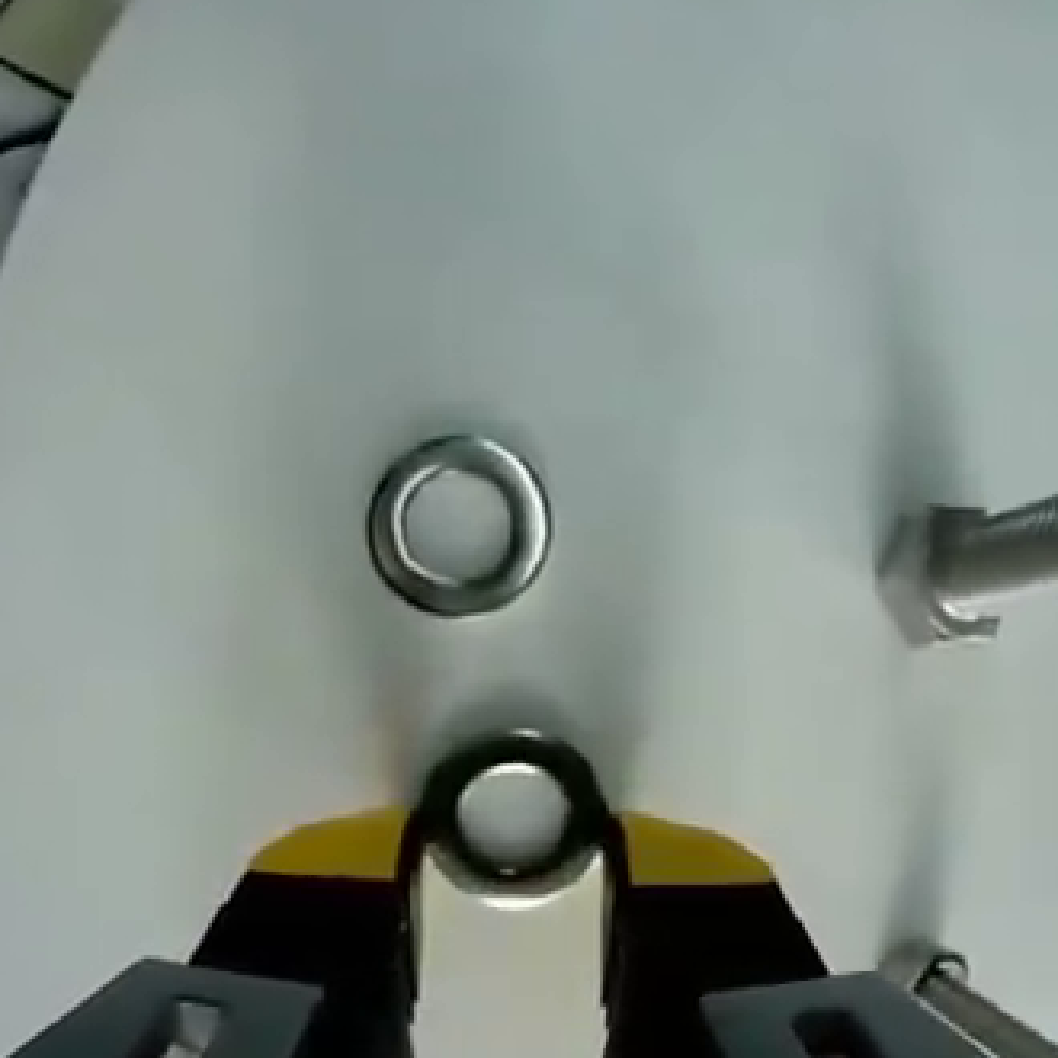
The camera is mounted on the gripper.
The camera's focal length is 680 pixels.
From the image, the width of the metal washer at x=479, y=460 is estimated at 35 mm.
